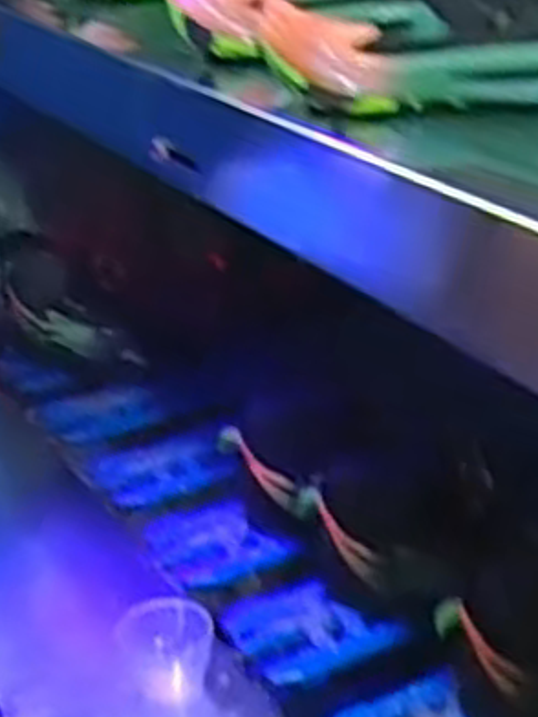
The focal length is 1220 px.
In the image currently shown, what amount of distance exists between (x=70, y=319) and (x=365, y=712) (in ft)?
2.05

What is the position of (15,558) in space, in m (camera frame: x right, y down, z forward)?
(-0.310, 0.245, 1.473)

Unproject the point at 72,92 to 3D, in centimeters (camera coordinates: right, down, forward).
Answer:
(-20.0, -27.0, 124.3)

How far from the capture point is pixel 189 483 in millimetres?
1153

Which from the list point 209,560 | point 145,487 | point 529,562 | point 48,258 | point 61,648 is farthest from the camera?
point 61,648

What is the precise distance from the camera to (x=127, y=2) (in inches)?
42.15

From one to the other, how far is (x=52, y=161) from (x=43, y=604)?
1.827ft

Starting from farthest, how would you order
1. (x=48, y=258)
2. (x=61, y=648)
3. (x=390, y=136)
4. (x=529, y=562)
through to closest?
(x=61, y=648)
(x=48, y=258)
(x=529, y=562)
(x=390, y=136)

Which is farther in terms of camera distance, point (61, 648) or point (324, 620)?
point (61, 648)

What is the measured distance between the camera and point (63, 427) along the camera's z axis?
4.156 ft

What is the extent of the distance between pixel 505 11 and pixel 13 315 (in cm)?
68.7

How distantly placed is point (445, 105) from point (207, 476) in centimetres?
56.5

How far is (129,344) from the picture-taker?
1315 mm

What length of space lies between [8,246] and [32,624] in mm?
491

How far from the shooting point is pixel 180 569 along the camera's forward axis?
1019 millimetres

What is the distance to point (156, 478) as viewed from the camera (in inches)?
45.09

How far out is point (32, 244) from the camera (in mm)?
1318

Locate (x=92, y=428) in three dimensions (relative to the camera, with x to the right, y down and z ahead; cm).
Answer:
(-18.4, 7.4, 126.0)

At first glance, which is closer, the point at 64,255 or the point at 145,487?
the point at 145,487

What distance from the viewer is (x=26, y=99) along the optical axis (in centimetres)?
127.8

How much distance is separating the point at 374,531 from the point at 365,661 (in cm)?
9.8

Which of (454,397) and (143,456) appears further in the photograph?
(143,456)

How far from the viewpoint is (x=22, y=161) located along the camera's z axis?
129.9 cm
